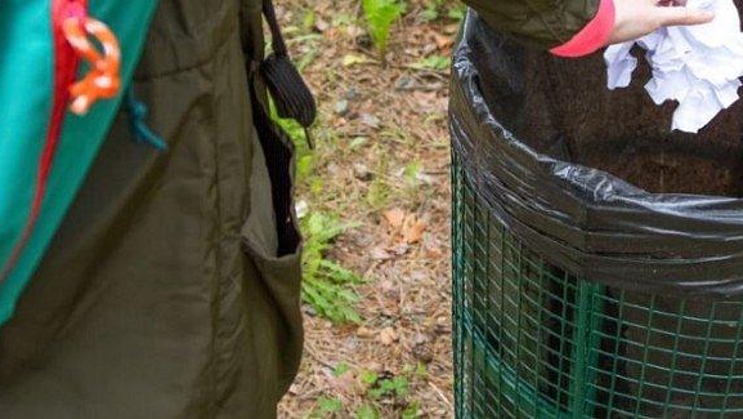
Depth-wise, the spot at pixel 371,206 exceeds the spot at pixel 600,197 by 0.87 m.
From the lens, the green wire mesh bin at 657,339 is about 1.83 m away.
A string stretched from the crumpled white paper at 697,57 to the black plastic bag rim at 726,201 would measure 0.28 m.
The distance from the green wire mesh bin at 657,339 to the red sleeve cuff at 590,31 is 0.40 m.
As far as I can tell, the crumpled white paper is 1.87 m from the camera.
The red sleeve cuff at 590,31 appears at a camera distance of 1.56 m.
The distance of the spot at pixel 195,196 from the spot at pixel 323,244 is about 0.99 m.
